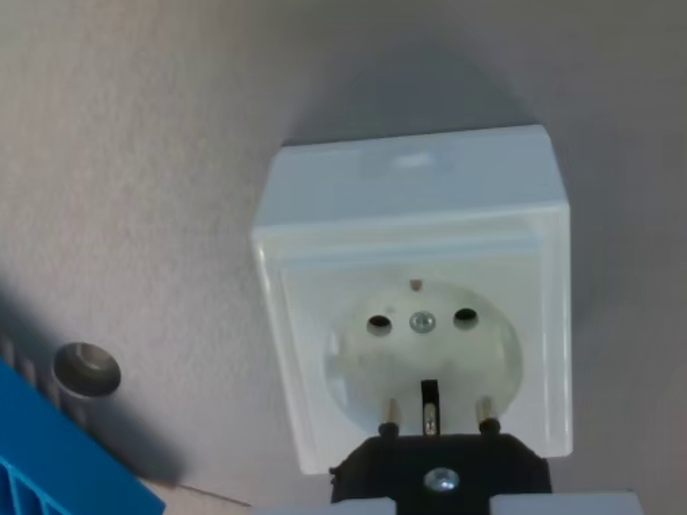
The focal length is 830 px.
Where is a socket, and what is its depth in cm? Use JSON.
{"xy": [412, 255], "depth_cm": 15.4}
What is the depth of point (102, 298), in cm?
21.2
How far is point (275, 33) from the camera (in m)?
0.18
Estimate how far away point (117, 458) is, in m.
0.24
